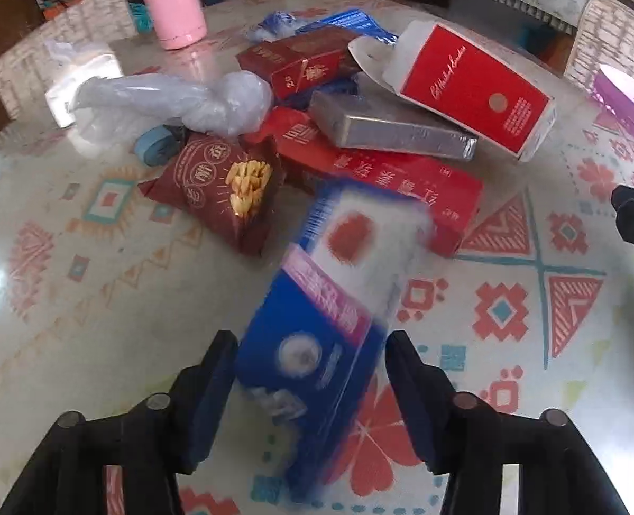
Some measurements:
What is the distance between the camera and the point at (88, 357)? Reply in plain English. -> The camera is 140 millimetres from the point at (88, 357).
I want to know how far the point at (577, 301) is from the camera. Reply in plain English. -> 135 millimetres.
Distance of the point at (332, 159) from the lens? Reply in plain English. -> Close to 161 millimetres.
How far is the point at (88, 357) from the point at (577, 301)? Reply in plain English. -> That's roughly 270 millimetres.
